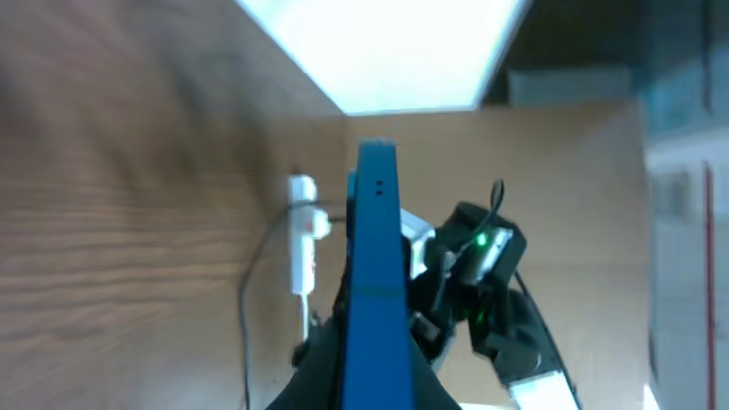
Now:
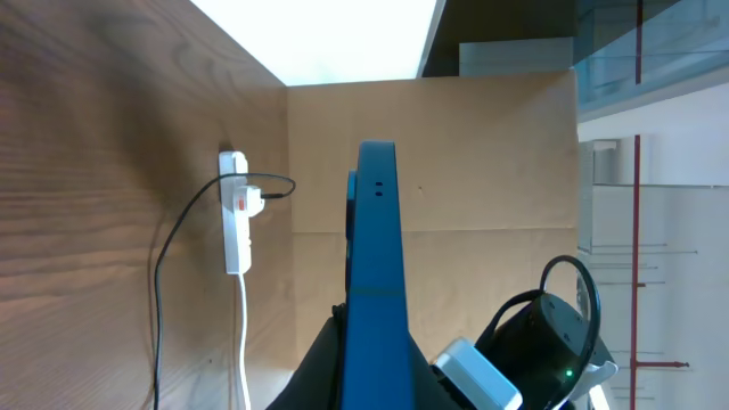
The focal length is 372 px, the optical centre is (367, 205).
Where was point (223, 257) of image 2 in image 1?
[289, 276]
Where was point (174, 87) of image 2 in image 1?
[259, 116]
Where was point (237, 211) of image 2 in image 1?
[304, 233]
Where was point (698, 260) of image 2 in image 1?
out of view
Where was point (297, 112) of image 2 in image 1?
[356, 140]
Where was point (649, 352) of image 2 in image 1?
out of view
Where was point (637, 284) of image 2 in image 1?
[713, 331]
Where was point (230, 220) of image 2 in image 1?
[297, 241]
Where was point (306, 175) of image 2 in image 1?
hidden
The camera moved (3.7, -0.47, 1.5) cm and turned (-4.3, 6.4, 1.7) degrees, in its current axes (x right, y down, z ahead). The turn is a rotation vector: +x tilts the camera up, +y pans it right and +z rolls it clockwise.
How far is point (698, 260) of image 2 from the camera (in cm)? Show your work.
Match in image 1: out of view, so can't triangulate
Depth ≈ 285.4 cm
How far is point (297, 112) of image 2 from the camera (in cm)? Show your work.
Match in image 1: (356, 140)
Lens distortion: small
With the camera's turn undone = (356, 140) rotated by (4.3, -6.4, -1.7) degrees = (311, 111)
Disparity in x = 311 - 297 = 14 px
Pixels from centre = 311 - 367 = -56 px
Depth = (focal length × move right - pixels from centre × move ahead) / disparity = (372 × 3.7 - (-56) × 1.5) / 14 = (1376.4 - (-84)) / 14 = 1460.4 / 14 = 104.3 cm
